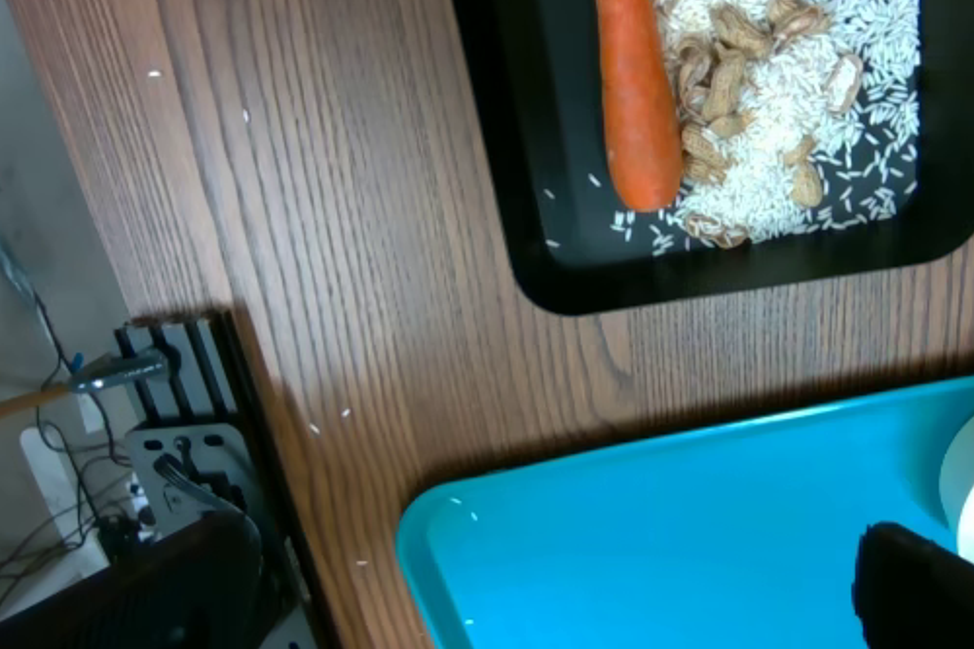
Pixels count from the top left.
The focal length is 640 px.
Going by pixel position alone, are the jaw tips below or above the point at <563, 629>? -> above
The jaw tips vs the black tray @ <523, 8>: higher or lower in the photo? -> lower
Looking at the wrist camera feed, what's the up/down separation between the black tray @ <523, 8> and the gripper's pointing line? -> 2.9 in up
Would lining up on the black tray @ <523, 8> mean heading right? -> no
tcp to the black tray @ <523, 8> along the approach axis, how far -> 8.8 in
